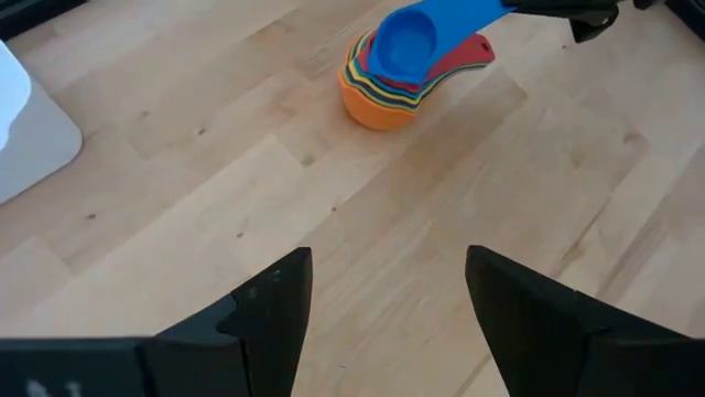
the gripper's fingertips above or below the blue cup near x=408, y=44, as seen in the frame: below
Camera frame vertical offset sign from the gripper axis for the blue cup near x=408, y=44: up
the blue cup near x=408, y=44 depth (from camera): 276 millimeters
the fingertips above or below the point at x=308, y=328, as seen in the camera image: above
